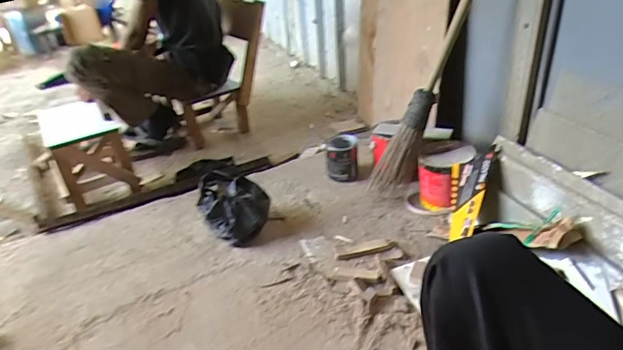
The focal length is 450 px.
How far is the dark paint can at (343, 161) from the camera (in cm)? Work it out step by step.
Edge pixels: (341, 134), (341, 182)
Physical size: about 16.0 cm
Size in the image = 182 - 134 = 48 px
Depth = focal length * physical size / size in the image = 450 * 16.0 / 48 = 150.0 cm
